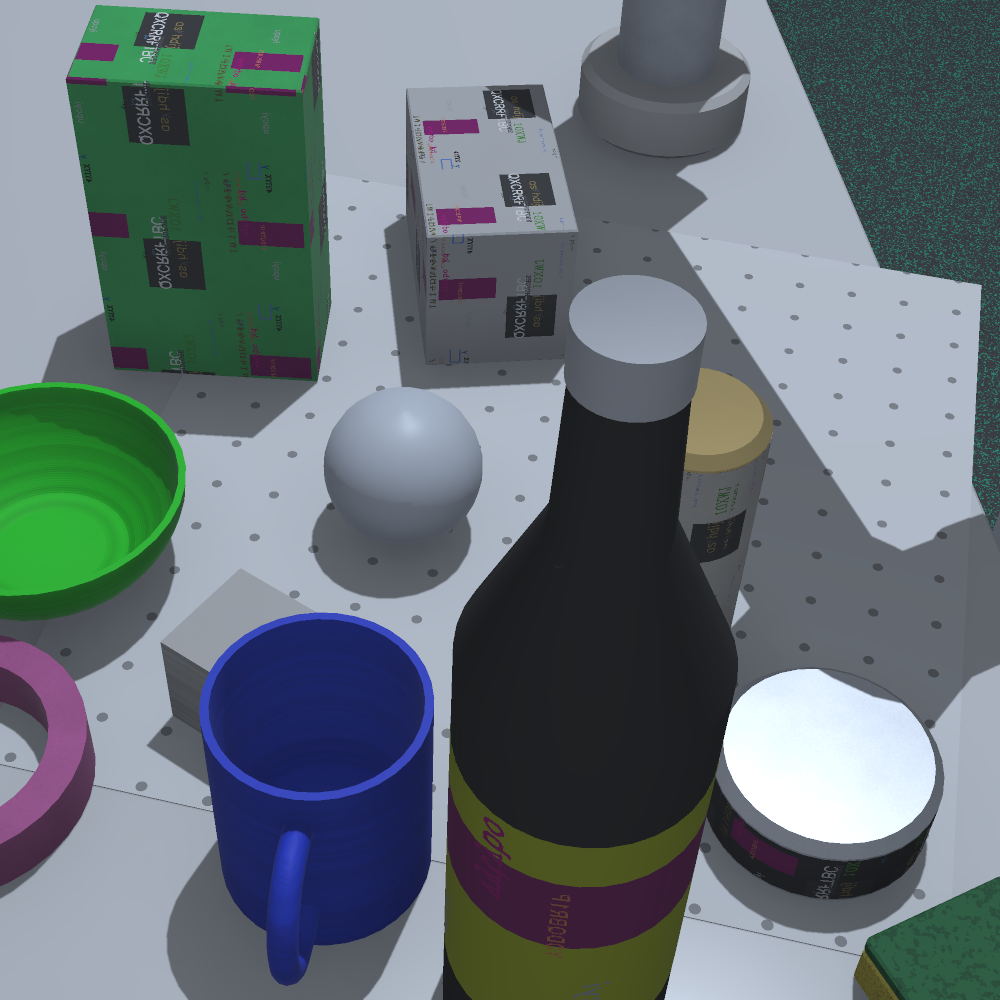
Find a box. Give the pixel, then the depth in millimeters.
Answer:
(488,224), 755 millimeters

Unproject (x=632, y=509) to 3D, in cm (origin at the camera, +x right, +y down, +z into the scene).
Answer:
(3.0, 0.2, 38.7)

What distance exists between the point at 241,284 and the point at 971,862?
0.39 meters

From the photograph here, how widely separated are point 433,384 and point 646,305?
43.0cm

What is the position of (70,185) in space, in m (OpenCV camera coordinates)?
(-0.227, -0.166, 0.892)

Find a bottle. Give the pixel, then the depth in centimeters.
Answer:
(590, 686), 41.3 centimeters

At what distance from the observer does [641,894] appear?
47.2 cm

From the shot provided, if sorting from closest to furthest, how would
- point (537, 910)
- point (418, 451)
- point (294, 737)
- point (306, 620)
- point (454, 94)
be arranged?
point (537, 910), point (306, 620), point (294, 737), point (418, 451), point (454, 94)

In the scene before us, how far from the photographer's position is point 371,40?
100.3 cm

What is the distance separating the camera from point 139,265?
746 mm

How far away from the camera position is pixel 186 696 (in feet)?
2.10

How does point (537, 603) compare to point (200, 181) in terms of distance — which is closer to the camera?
point (537, 603)

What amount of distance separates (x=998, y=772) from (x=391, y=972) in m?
0.25

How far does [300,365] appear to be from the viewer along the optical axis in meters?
0.79

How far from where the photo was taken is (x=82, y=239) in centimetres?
86.1

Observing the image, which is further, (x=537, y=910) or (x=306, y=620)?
(x=306, y=620)

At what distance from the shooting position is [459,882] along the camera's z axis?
1.640 feet

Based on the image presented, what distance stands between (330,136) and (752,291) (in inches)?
10.01

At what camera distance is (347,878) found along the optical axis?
22.10 inches
